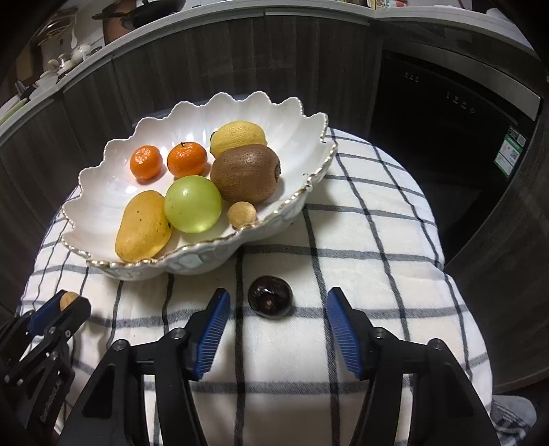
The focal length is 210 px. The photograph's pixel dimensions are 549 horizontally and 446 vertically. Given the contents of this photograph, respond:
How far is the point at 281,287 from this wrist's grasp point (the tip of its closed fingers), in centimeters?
0.5

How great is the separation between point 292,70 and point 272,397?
824mm

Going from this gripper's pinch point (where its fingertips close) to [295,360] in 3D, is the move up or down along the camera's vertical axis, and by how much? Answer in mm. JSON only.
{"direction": "down", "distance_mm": 44}

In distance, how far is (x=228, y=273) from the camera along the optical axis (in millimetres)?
163

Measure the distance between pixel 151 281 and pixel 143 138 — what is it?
214 mm

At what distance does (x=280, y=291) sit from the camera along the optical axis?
13.0 cm

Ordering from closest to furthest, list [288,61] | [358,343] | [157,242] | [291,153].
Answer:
[358,343] → [157,242] → [291,153] → [288,61]

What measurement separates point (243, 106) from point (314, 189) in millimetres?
165

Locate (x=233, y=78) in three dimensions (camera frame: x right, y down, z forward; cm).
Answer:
(-15.5, -55.7, 58.3)

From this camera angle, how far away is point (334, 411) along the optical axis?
3.80 inches

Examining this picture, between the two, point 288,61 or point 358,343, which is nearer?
point 358,343

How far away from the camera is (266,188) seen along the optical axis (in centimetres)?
17.3

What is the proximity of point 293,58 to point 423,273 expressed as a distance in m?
0.747

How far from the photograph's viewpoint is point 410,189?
0.722 ft

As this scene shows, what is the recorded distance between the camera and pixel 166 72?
514 mm

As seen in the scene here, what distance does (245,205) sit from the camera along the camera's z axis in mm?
167

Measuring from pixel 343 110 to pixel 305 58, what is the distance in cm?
26.0

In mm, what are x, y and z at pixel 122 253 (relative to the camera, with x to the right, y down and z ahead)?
(-118, 13, 129)

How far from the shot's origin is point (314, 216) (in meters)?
0.196

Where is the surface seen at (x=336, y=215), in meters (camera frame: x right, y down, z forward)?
(0.055, -0.020, 0.196)

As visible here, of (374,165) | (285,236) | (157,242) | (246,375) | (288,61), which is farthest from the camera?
(288,61)

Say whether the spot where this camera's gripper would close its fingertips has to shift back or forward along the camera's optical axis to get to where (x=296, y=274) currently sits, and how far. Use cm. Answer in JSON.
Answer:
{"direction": "forward", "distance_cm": 3.1}

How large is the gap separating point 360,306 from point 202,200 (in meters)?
0.141

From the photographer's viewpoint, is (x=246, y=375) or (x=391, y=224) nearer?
(x=246, y=375)

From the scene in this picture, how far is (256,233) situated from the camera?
0.403 feet

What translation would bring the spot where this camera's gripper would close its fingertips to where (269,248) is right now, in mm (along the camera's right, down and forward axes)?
(-8, -27, 47)

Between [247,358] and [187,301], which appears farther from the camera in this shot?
[187,301]
